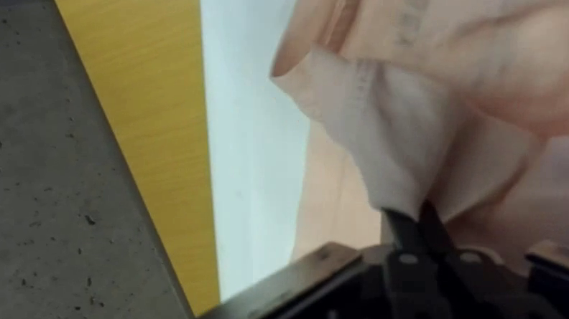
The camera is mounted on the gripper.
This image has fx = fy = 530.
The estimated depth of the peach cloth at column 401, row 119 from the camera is 16.0 cm.
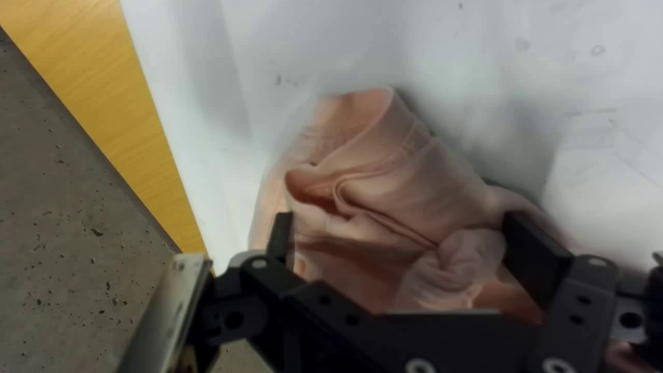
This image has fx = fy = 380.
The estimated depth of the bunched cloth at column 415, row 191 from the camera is 14.7 cm.
